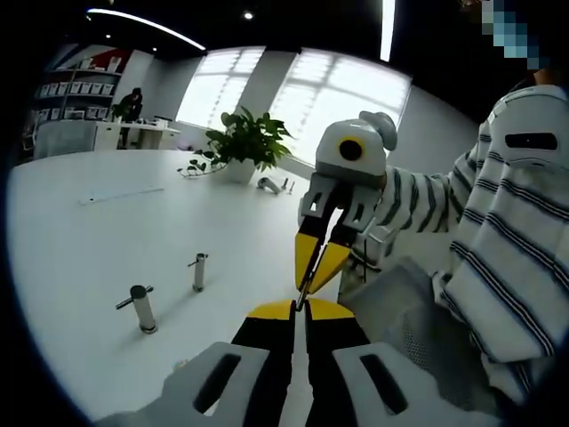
I want to know how far the potted plant at (251, 143) is from the camera. Tell me briefly.
Answer: Close to 0.76 metres.
Is the spot at (176, 236) more remote from the camera than the spot at (147, 256)? (yes/no)
Answer: Yes
What margin of depth does the spot at (164, 103) have over the spot at (420, 88)? Tell me briefly.
Answer: by 1.21 metres
Distance of the spot at (304, 153) from the lens? Tell me briefly.
Answer: Looks like 2.42 metres.
Compute the depth of the spot at (227, 272) in camera coordinates. Tell me briefly.
Answer: I'd say 0.30 metres.
Where along the depth axis is the spot at (404, 140), counting from the camera? Tell me briefly.
Answer: Approximately 1.93 metres.
what is distance between the spot at (176, 236) and the potted plant at (251, 143)
Tell me briefly.
Answer: About 0.57 metres.
